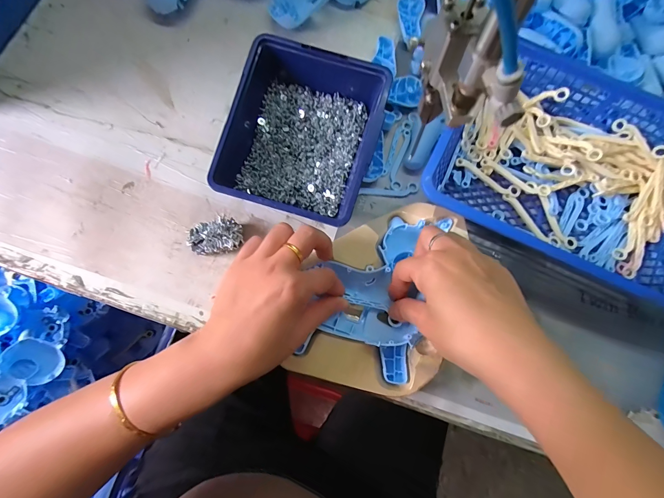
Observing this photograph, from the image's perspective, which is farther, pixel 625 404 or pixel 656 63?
pixel 656 63

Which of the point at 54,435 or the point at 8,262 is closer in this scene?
the point at 54,435

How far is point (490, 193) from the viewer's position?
357 mm

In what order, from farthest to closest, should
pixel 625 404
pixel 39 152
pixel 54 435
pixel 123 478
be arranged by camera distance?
pixel 123 478, pixel 39 152, pixel 625 404, pixel 54 435

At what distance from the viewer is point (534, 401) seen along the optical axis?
6.54 inches

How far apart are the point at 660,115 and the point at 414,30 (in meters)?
0.288

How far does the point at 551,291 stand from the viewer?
33.4 centimetres

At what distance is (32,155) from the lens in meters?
0.354

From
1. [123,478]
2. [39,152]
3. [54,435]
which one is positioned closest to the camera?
[54,435]

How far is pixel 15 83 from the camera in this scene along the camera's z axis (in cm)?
36.0

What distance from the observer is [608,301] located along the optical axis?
13.14 inches

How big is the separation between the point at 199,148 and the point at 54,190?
0.163 metres

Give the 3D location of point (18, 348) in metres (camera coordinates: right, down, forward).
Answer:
(-0.458, 0.145, 0.449)

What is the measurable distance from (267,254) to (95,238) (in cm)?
23.5

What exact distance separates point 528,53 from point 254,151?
1.039 feet

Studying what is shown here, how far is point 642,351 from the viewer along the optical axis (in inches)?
12.59

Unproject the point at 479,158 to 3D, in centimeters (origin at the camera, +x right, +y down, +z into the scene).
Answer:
(17.0, -10.4, 35.5)

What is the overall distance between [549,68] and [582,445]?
1.179 ft

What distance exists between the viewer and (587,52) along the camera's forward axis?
0.365 m

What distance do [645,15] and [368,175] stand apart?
0.397m

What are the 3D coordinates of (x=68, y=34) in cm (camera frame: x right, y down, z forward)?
(-33.0, -27.0, 38.6)

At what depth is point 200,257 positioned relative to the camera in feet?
1.099

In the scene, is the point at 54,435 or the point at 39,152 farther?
the point at 39,152
